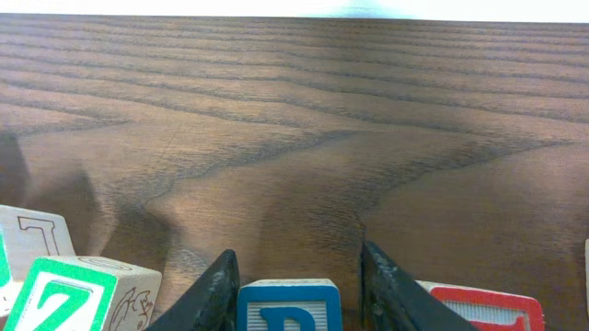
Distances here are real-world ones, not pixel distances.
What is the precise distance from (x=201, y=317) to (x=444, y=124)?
124mm

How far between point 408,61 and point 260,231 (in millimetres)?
107

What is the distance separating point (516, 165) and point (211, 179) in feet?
0.43

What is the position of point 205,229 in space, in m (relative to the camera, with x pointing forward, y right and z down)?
(0.124, -0.036, 0.027)

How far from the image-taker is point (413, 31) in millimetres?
151

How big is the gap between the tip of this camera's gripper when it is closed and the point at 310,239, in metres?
0.03

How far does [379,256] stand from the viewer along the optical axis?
0.271 ft

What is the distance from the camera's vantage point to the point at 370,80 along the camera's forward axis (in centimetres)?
14.3

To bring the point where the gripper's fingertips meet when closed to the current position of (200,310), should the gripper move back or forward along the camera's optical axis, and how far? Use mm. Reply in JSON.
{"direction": "back", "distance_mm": 33}

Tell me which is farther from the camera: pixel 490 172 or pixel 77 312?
pixel 490 172

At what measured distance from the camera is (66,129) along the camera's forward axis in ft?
0.47

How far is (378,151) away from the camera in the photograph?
13.1 centimetres

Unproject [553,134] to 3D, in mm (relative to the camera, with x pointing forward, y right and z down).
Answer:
(129, 115, -13)

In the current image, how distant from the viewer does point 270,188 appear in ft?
0.42

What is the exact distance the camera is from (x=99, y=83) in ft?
0.50

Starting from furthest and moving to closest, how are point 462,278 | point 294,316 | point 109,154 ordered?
1. point 109,154
2. point 462,278
3. point 294,316

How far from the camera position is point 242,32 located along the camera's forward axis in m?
0.16

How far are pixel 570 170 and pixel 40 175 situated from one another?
23.3cm

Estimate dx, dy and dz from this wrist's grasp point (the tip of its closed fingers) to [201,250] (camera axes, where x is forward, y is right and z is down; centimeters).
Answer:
(2.7, -3.7, 0.1)

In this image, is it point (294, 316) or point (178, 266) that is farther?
point (178, 266)

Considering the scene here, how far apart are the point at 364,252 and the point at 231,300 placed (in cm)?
4.3

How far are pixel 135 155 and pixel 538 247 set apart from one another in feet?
0.57

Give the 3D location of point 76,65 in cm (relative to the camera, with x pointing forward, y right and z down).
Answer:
(15.6, -11.3, -5.2)

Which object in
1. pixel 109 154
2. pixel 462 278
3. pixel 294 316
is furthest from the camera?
pixel 109 154

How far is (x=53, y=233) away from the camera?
0.12m

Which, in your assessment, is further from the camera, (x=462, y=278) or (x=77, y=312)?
(x=462, y=278)

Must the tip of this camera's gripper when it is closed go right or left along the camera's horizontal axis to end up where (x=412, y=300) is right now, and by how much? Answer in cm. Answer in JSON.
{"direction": "right", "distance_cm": 2.5}
